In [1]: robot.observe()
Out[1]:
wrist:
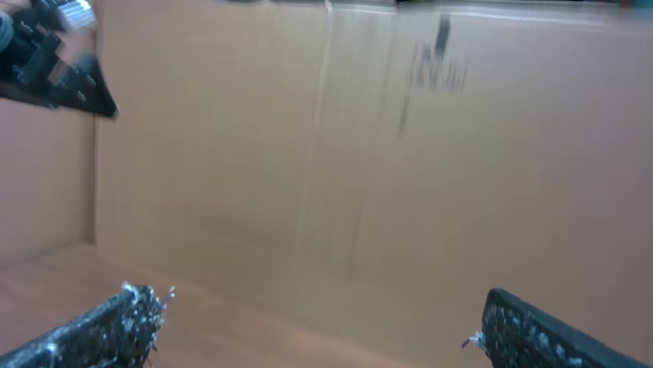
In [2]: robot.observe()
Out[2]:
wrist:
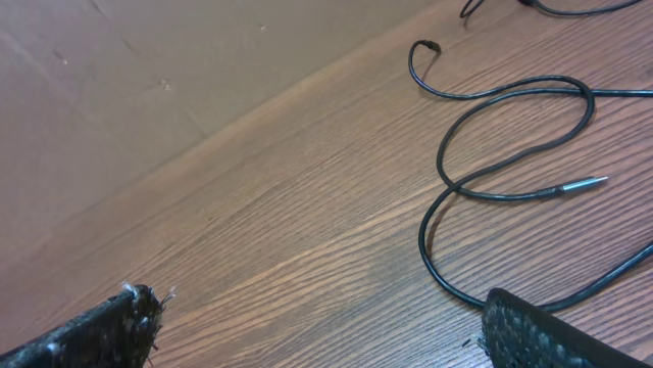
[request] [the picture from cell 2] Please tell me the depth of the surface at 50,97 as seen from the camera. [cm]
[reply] The camera is separated from the surface at 50,97 by 53.8 cm.
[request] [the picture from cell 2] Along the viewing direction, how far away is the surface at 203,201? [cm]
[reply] Looking through the camera, the surface at 203,201 is about 47.1 cm away.
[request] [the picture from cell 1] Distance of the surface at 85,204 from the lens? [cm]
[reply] The camera is separated from the surface at 85,204 by 105.7 cm.
